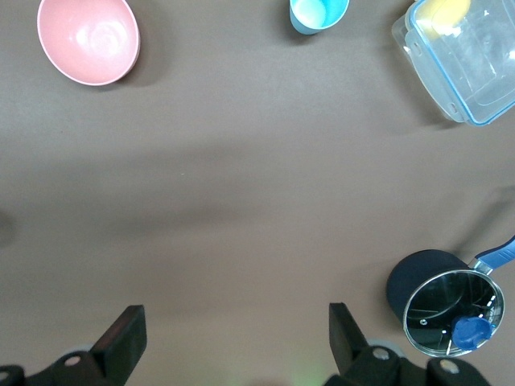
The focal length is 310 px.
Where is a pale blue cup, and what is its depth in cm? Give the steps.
Location: (311, 16)
Opposite edges: (290, 17), (341, 17)
Span in pixels = 341 - 290 = 51 px
Actual span ≈ 6.9 cm
Distance = focal length * actual span / span in pixels = 310 * 6.9 / 51 = 41.9 cm
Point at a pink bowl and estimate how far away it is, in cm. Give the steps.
Location: (88, 36)
Opposite edges: (41, 43), (139, 43)
Span in pixels = 139 - 41 = 98 px
Actual span ≈ 13.5 cm
Distance = focal length * actual span / span in pixels = 310 * 13.5 / 98 = 42.7 cm
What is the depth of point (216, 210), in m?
0.550
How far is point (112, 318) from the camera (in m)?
0.609
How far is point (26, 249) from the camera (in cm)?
56.4
